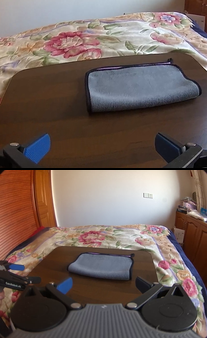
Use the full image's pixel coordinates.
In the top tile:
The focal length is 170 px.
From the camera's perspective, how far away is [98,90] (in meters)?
0.43

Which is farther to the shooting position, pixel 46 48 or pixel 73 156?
pixel 46 48

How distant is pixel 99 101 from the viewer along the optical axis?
1.211 ft

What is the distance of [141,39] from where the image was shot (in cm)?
74.2

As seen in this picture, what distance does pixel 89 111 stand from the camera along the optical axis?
1.217 feet

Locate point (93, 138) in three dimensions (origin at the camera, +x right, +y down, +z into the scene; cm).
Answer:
(-1.9, 11.0, 32.3)

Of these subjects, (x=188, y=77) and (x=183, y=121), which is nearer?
(x=183, y=121)

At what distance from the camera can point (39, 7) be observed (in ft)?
4.96

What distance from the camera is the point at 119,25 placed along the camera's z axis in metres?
0.90

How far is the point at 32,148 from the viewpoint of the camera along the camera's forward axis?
0.333 feet

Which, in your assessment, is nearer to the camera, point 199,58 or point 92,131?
point 92,131

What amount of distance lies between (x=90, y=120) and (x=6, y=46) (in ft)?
2.40

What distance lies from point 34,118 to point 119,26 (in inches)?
28.11

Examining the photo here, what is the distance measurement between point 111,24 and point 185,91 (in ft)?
2.17

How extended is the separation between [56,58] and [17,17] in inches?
50.65

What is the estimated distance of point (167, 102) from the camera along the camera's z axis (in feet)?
1.25

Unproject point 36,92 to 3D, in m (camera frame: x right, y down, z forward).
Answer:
(-0.194, 0.023, 0.454)
